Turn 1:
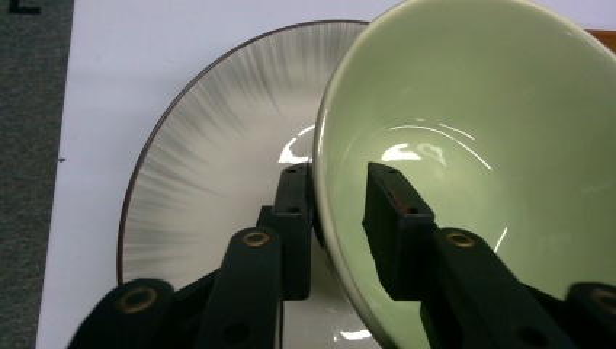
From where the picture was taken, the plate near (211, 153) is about 12.8 centimetres away.
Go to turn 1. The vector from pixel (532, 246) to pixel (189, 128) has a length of 14.3 centimetres.
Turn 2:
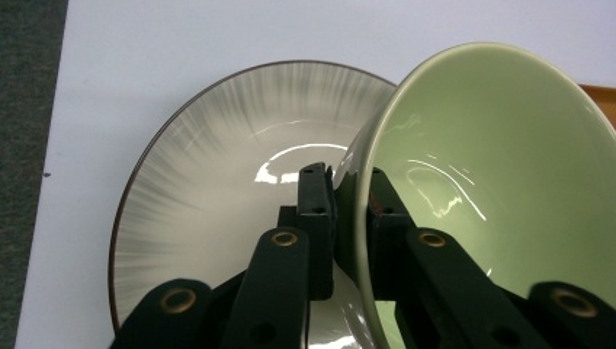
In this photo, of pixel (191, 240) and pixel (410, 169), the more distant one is pixel (410, 169).
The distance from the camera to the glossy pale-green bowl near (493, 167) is 15.0 centimetres.
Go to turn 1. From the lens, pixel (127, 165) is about 13.5 centimetres away.
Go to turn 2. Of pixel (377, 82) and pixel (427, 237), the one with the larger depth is pixel (377, 82).
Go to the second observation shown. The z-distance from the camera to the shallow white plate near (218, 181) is 15.0 centimetres.
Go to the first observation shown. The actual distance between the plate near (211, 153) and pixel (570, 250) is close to 14.3 centimetres.
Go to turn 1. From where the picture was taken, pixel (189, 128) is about 11.8 centimetres away.
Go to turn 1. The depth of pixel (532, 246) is 12.6 centimetres.
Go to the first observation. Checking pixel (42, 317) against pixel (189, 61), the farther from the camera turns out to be pixel (189, 61).
